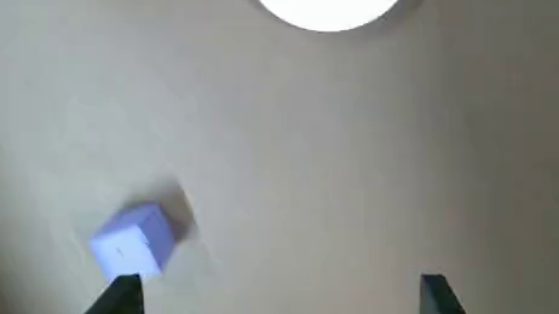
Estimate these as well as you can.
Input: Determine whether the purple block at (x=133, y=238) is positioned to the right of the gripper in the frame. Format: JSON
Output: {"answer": false}
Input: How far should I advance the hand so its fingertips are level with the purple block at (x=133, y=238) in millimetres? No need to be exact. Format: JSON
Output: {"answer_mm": 321}
